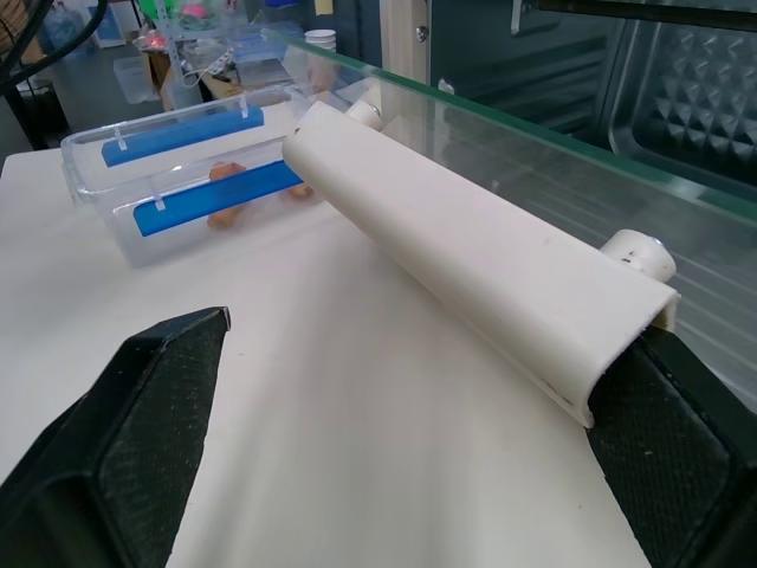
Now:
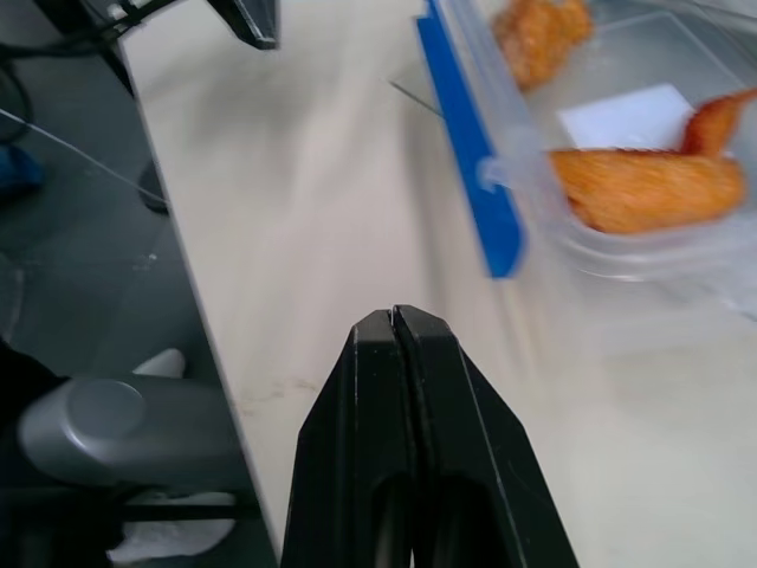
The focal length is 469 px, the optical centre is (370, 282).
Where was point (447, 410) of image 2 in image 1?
on the gripper
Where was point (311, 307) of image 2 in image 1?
out of view
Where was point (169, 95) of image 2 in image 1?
[18, 271]
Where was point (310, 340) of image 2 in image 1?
out of view
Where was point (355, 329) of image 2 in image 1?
on the gripper
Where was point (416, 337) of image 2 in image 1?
on the gripper
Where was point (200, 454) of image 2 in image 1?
out of view
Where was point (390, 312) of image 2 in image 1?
on the gripper
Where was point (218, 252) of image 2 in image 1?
out of view
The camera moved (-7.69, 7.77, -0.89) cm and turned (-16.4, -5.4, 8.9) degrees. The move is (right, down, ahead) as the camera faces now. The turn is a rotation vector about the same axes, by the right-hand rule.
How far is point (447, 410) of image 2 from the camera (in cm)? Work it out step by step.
Same point in image 1: it moves with the camera, so can't triangulate
Estimated depth ≈ 6.3 cm
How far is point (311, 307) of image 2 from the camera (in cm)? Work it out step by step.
Same point in image 1: out of view, so can't triangulate
Estimated depth ≈ 22.2 cm
